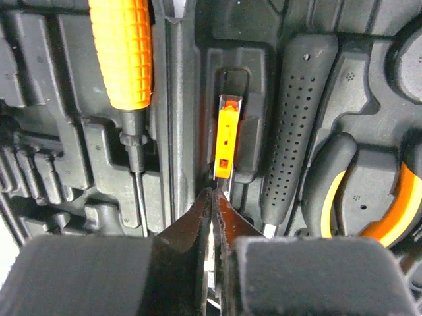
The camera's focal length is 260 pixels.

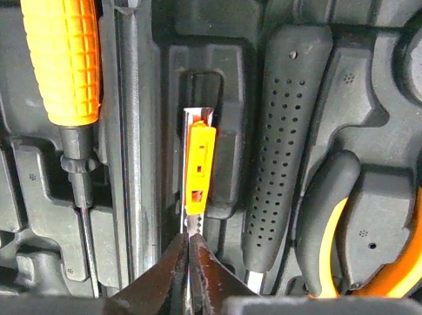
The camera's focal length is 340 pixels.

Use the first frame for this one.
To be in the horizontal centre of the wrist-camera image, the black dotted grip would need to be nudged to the left.
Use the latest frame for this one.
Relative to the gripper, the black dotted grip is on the right.
